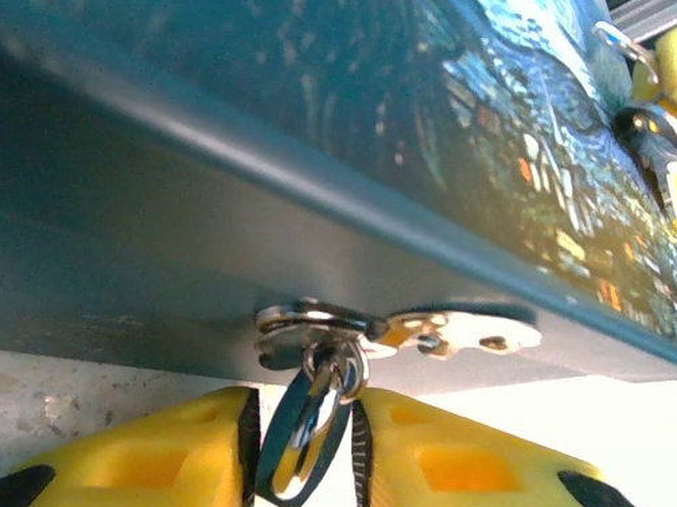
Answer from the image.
Moving straight at a fixed speed, which of the key near (644,131) or the hasp near (405,331) would take the camera more seconds to touch?
=> the key
Ranked by vertical place in the image, with rank 1 nearest the top edge, which of the hasp near (405,331) or the key near (644,131) has the lower-numbered rank?
=> the key
Pushing the padlock near (302,439) away from the hasp near (405,331): left or right, camera view?
=> left
To drag the hasp near (405,331) away from the padlock near (302,439), should I pull it leftward in the picture?
=> no
